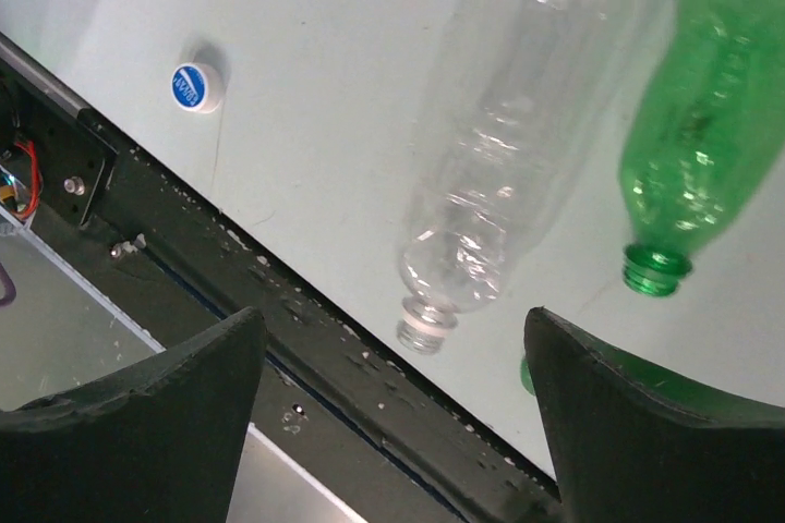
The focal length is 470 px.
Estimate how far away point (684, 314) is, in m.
0.25
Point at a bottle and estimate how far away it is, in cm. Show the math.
Pixel: (723, 102)
Opposite edges: (644, 95), (774, 161)
Span in the image = sqrt((774 - 644)^2 + (161 - 95)^2) = 146 px
Real span: about 5.8 cm
Distance from the camera = focal length * real span / span in the image = 470 * 5.8 / 146 = 18.7 cm
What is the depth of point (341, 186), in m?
0.29
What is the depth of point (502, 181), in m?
0.26
